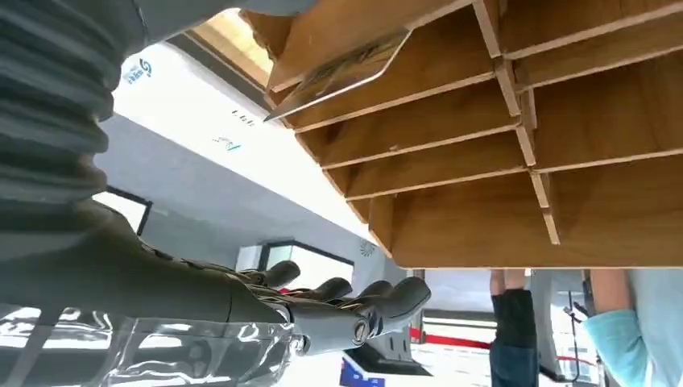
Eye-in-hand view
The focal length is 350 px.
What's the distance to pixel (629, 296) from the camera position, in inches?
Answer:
~31.5 in
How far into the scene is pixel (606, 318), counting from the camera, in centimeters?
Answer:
~80.1 cm
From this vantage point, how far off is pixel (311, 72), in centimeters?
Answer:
~16.4 cm
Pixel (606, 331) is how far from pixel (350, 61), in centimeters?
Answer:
~96.3 cm
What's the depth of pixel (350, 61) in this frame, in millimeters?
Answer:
~142 mm
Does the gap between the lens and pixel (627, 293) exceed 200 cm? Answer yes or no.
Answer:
No
